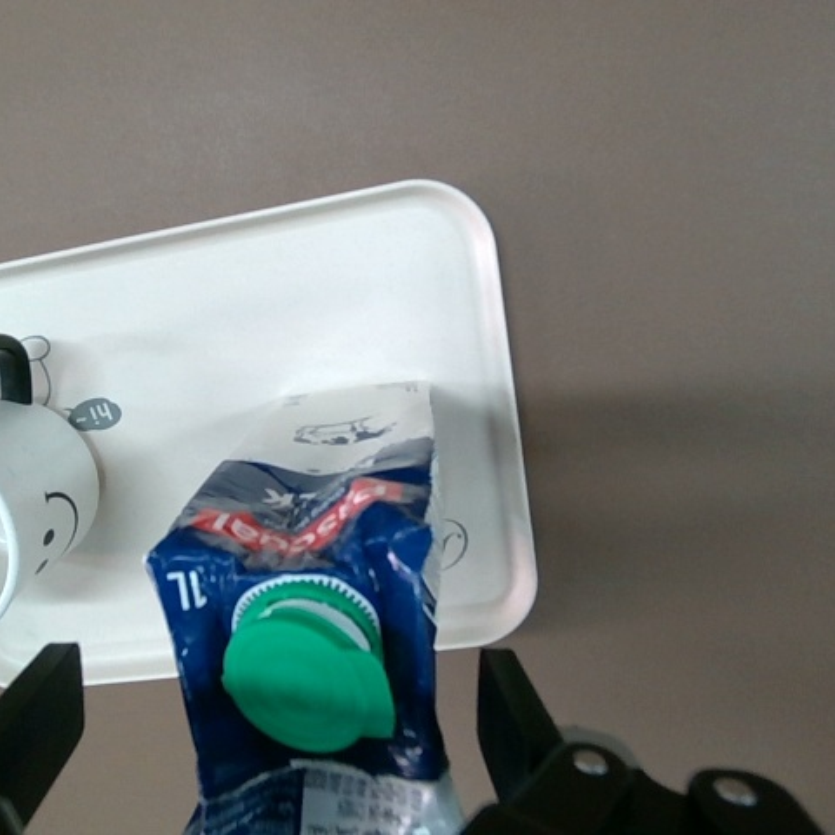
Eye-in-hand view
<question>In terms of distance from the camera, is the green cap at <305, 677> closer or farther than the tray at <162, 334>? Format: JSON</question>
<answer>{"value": "closer"}</answer>
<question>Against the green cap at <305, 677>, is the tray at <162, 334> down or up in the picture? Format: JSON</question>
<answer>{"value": "up"}</answer>
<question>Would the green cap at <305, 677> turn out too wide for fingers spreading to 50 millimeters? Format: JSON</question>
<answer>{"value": false}</answer>
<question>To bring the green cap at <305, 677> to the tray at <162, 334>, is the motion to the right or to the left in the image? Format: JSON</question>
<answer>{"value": "left"}</answer>
